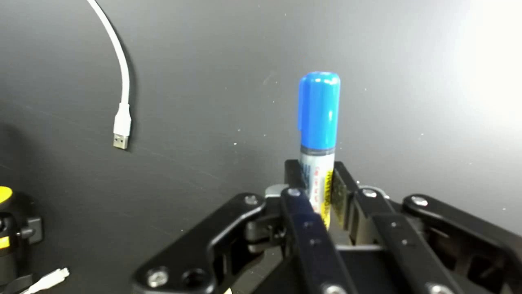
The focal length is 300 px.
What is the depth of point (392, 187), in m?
0.285
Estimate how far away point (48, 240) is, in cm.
28.0
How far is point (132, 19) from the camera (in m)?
0.269
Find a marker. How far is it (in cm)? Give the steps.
Pixel: (319, 85)
Endpoints: (300, 148), (334, 150)
Span in the image = √((334 - 300)² + (150 - 148)²) = 34 px
Actual span ≈ 1.7 cm
Depth = focal length × actual span / span in the image = 300 × 1.7 / 34 = 15.0 cm
